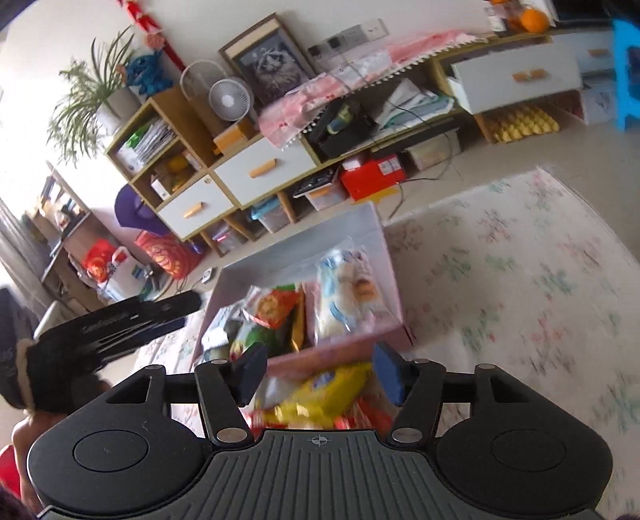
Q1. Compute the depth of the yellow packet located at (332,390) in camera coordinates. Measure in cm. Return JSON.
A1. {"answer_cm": 22.0}

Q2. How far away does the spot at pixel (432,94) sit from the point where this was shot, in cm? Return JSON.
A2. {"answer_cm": 82.2}

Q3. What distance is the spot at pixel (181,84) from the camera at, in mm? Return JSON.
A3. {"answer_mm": 971}

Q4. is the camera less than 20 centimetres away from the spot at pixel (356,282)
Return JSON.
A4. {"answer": false}

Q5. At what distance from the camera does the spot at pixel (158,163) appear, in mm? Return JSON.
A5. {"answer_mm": 1138}

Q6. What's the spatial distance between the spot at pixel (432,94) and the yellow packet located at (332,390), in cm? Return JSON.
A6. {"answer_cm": 99.5}

